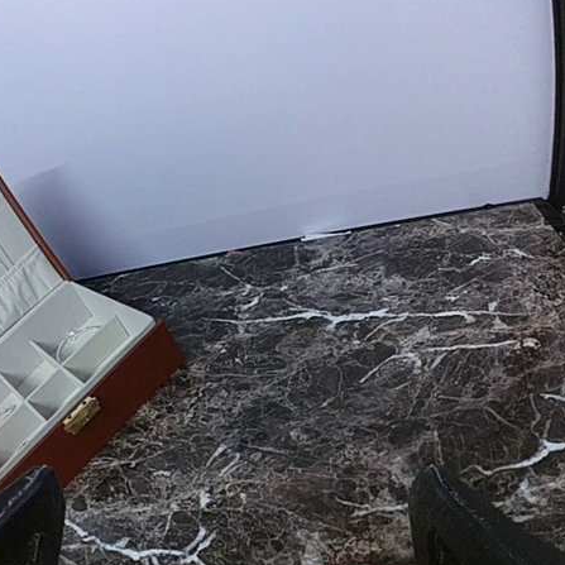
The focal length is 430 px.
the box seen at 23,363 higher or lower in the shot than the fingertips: higher
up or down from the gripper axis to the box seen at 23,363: down
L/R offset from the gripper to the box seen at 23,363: 24.9cm left
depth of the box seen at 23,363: 46.1cm
